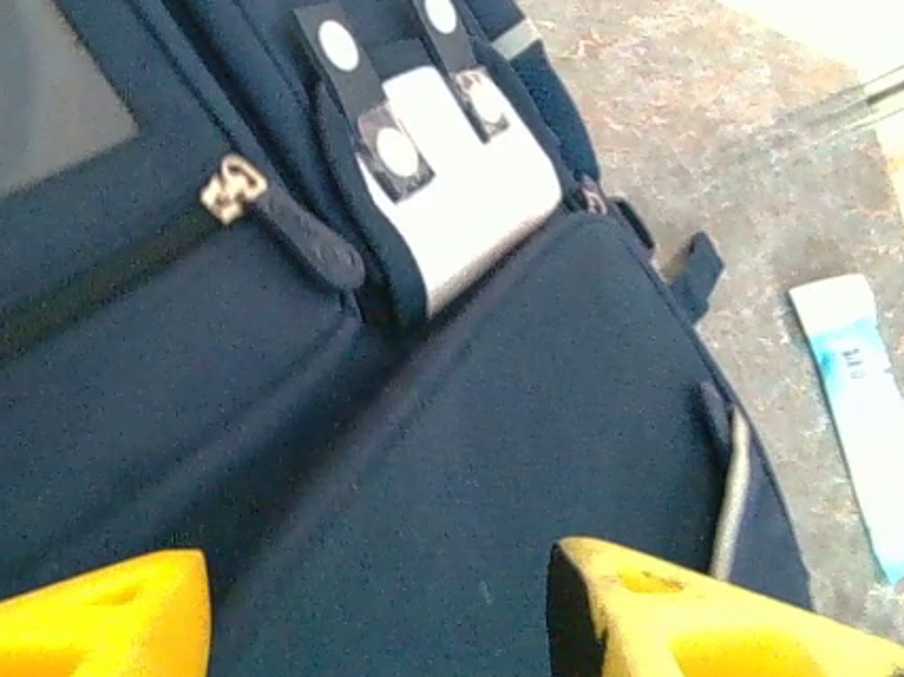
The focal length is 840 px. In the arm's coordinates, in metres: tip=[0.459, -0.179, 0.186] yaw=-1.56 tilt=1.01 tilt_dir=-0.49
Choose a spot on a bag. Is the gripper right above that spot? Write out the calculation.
Bag: pixel (284, 138)
Spot straight below the gripper: (136, 601)
Gap right in the picture ~ 0.029 m
Gap up in the picture ~ 0.107 m
Picture right, in the arm's axes = (cos(yaw), sin(yaw)) = (cos(-1.56), sin(-1.56)) = (0.011, -1.000)
Picture up, in the arm's axes = (-sin(yaw), cos(yaw)) = (1.000, 0.011)
Move = gap right * picture right + gap up * picture up = 0.029 * (0.011, -1.000) + 0.107 * (1.000, 0.011) = (0.107, -0.028) m
Target = tip + move = (0.459, -0.179) + (0.107, -0.028) = (0.566, -0.207) m
Length of the move = sqrt(0.107**2 + (-0.028)**2) = 0.111 m
Lined up (within 0.02 m)? 0.111 >= 0.02, so no
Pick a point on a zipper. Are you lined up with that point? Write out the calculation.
Zipper: pixel (238, 193)
Spot straight below the gripper: (136, 601)
Gap right in the picture ~ 0.017 m
Gap up in the picture ~ 0.088 m
Picture right, in the arm's axes = (cos(yaw), sin(yaw)) = (cos(-1.56), sin(-1.56)) = (0.011, -1.000)
Picture up, in the arm's axes = (-sin(yaw), cos(yaw)) = (1.000, 0.011)
Move = gap right * picture right + gap up * picture up = 0.017 * (0.011, -1.000) + 0.088 * (1.000, 0.011) = (0.088, -0.016) m
Target = tip + move = (0.459, -0.179) + (0.088, -0.016) = (0.547, -0.195) m
Length of the move = sqrt(0.088**2 + (-0.016)**2) = 0.089 m
Lined up (within 0.02 m)? 0.089 >= 0.02, so no
